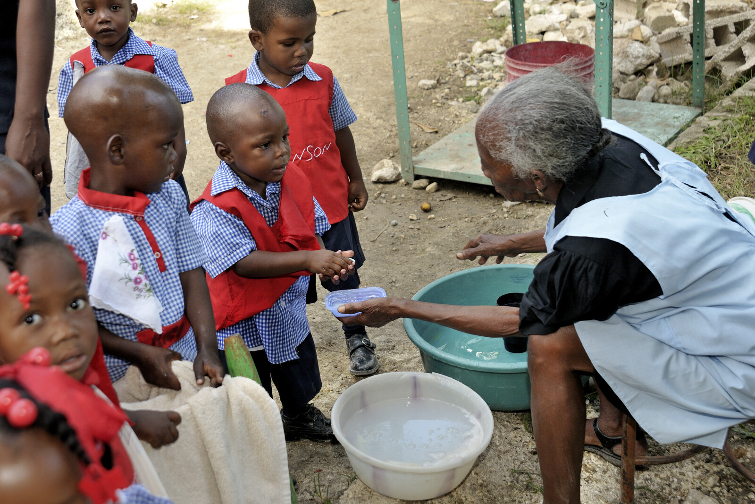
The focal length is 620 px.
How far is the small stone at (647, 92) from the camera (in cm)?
505.9
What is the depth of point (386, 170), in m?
4.543
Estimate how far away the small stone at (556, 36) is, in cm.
598.0
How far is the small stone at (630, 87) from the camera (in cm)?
513.7
